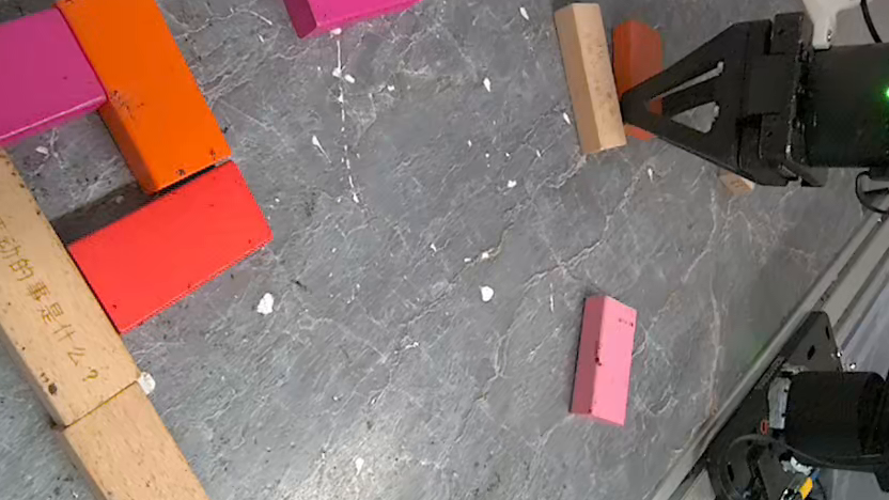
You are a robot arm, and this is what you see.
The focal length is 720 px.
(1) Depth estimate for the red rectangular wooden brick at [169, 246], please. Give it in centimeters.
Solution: 22.7 cm
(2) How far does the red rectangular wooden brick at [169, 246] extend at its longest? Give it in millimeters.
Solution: 57 mm
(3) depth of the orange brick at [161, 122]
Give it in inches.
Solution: 9.0 in
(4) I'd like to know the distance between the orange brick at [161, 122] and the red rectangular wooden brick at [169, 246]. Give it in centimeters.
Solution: 3.7 cm
